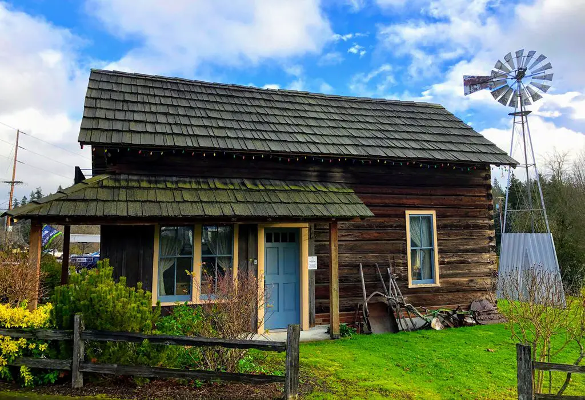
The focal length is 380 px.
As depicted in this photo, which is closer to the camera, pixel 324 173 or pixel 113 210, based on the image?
pixel 113 210

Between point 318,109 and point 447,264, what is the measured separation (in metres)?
6.07

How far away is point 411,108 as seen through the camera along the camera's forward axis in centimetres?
1355

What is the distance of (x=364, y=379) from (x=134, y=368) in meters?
3.46

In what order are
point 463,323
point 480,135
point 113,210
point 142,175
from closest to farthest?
point 113,210
point 142,175
point 463,323
point 480,135

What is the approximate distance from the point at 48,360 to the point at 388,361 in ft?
17.9

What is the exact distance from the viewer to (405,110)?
1321 centimetres

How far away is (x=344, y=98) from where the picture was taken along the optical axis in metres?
13.3

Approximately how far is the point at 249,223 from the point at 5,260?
5.61 m

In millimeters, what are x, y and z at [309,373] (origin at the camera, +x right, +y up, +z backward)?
(273, -2811, -6090)

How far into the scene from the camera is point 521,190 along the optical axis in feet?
112

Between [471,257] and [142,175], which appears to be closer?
[142,175]

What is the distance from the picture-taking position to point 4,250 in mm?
10211

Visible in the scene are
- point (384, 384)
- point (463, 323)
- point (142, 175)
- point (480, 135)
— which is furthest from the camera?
point (480, 135)

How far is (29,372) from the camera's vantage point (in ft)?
16.8

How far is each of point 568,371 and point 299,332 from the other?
3211 millimetres

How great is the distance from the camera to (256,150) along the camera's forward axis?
352 inches

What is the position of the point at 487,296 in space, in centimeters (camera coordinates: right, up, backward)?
(572, -281, -1103)

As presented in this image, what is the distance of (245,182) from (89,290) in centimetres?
432

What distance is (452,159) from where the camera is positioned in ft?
33.9

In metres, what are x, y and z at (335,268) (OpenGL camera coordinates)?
(0.98, -1.55, -8.52)

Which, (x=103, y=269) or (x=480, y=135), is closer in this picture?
(x=103, y=269)

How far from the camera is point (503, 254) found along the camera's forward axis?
17156 mm
